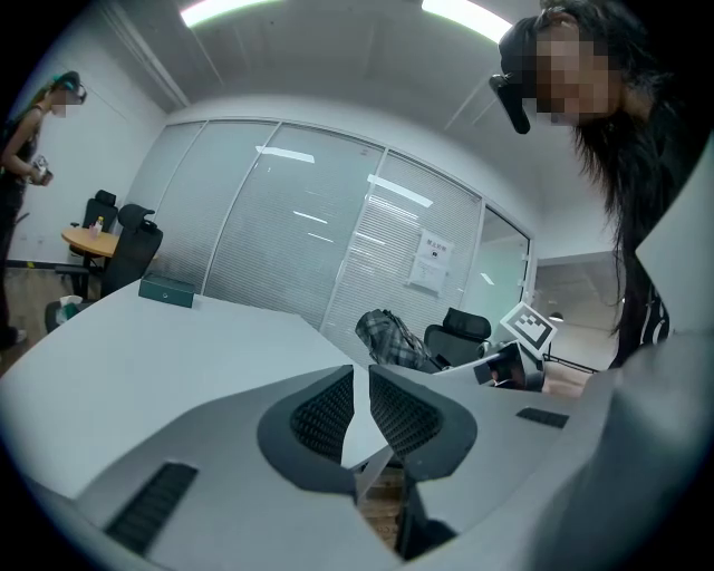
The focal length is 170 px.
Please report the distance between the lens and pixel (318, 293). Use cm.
About 124.7 cm
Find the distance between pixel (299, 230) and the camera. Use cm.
About 122.3 cm
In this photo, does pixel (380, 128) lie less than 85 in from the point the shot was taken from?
Yep
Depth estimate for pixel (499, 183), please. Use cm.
About 145.4 cm
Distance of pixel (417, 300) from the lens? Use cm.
About 132.8 cm
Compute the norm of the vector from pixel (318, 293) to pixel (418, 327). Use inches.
About 33.7 in
